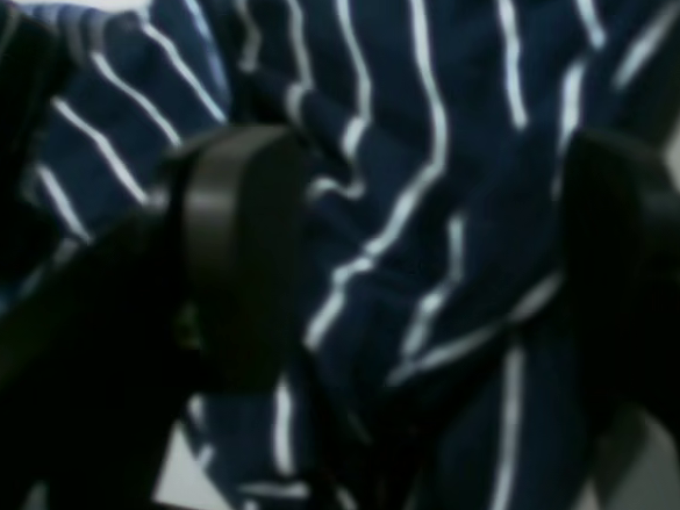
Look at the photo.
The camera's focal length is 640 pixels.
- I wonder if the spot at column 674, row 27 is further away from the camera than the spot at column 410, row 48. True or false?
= False
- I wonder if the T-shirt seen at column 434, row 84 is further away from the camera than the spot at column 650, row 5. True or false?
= True
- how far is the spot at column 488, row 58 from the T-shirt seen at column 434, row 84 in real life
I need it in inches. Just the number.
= 0.6
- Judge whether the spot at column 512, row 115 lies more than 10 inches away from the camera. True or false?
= False
